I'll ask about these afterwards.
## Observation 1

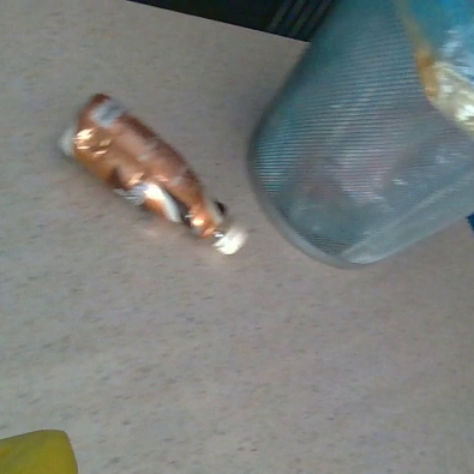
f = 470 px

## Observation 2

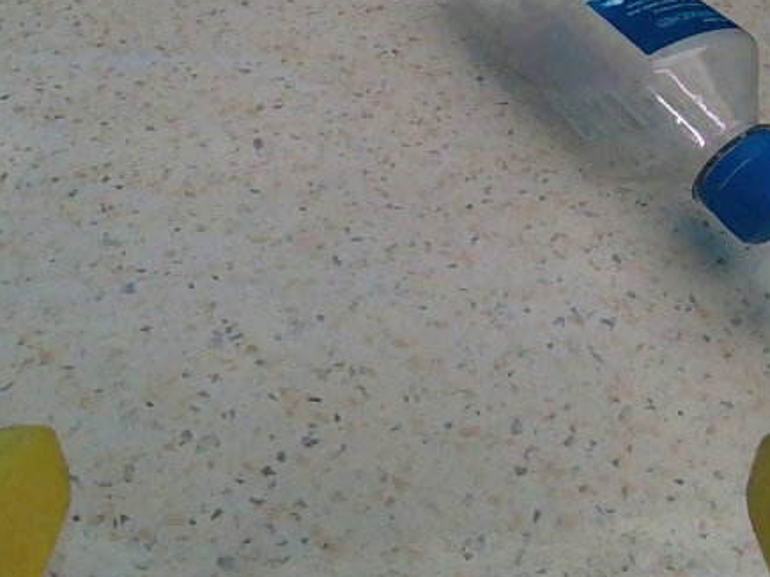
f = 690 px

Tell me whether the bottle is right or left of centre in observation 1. Left
